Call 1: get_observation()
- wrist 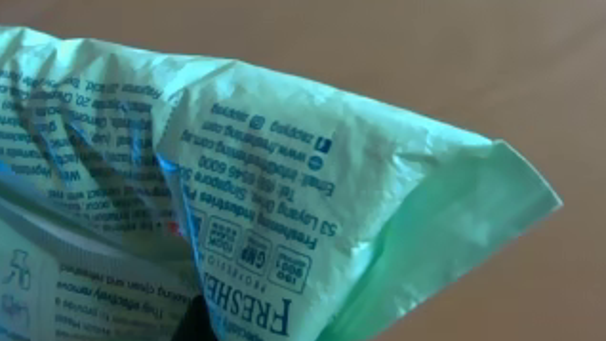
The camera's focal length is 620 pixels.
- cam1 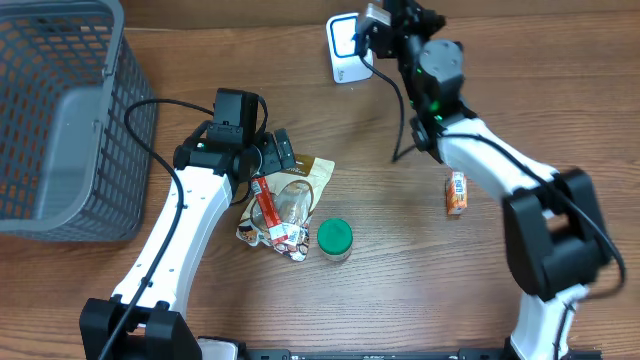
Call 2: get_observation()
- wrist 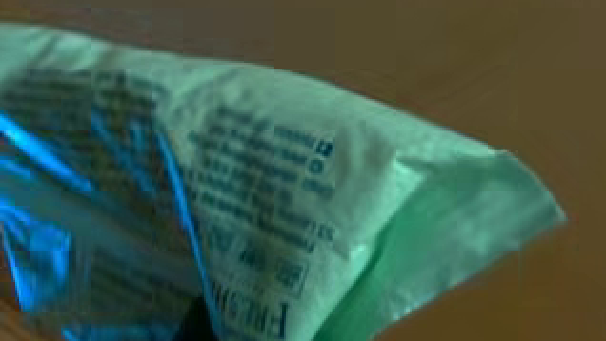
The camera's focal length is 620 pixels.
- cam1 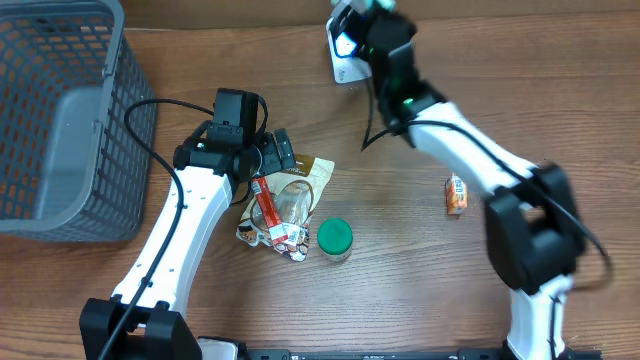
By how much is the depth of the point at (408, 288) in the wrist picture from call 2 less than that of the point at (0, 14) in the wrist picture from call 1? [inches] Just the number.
7.2

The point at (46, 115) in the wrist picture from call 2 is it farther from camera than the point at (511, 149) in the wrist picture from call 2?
No.

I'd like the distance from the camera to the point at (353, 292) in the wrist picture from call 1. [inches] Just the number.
3.3

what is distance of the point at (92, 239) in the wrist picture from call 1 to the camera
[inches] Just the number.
4.0

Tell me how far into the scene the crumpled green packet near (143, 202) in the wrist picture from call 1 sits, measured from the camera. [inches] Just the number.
3.8

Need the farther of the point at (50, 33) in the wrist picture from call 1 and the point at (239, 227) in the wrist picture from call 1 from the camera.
point at (50, 33) in the wrist picture from call 1

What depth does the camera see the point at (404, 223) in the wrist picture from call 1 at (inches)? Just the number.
3.3

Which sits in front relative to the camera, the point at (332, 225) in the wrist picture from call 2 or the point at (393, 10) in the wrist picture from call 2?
point at (332, 225) in the wrist picture from call 2

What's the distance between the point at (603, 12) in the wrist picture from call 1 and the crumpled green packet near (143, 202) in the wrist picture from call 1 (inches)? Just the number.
9.5

